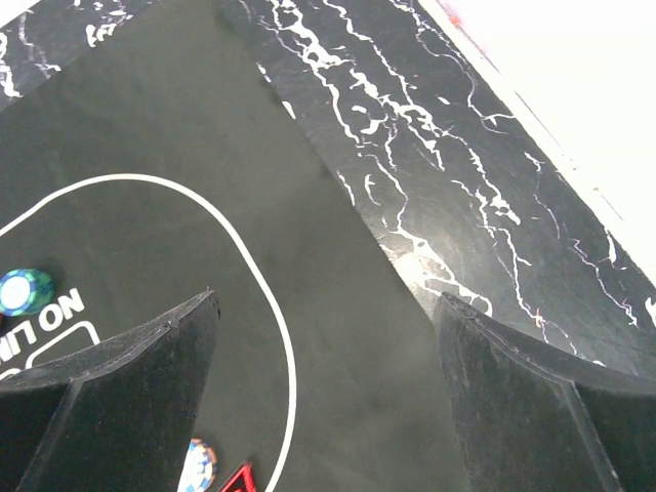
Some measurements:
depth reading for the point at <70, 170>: 38.3 cm
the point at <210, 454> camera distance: 30.3 cm
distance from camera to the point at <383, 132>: 33.3 cm
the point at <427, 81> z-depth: 33.5 cm
